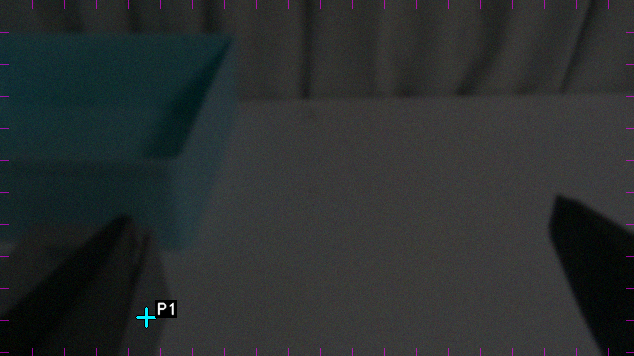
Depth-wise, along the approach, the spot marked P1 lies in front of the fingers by 153 mm.
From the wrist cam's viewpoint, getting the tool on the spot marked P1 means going down.
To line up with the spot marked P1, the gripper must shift left.
